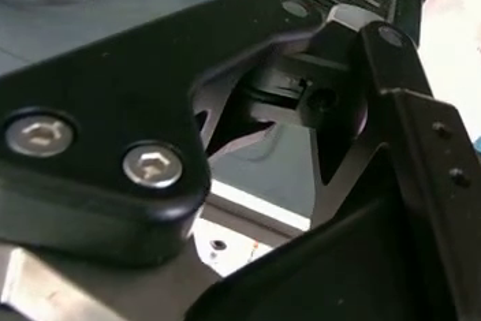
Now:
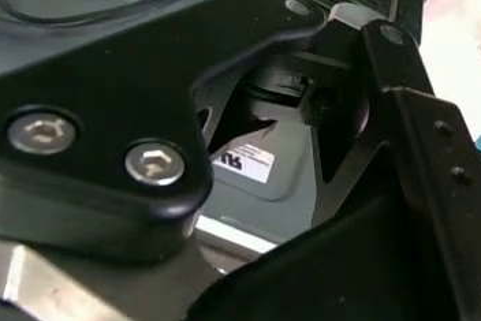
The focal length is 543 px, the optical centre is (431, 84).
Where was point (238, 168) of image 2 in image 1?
hidden
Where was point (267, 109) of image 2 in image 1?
on the gripper
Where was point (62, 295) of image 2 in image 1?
on the gripper
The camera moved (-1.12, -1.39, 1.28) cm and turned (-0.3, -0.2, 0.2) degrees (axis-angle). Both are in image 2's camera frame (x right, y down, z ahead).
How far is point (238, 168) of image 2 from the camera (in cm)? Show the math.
Same point in image 1: hidden, so can't triangulate
Depth ≈ 20.1 cm
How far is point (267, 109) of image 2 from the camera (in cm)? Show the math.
Same point in image 1: it moves with the camera, so can't triangulate
Depth ≈ 10.5 cm
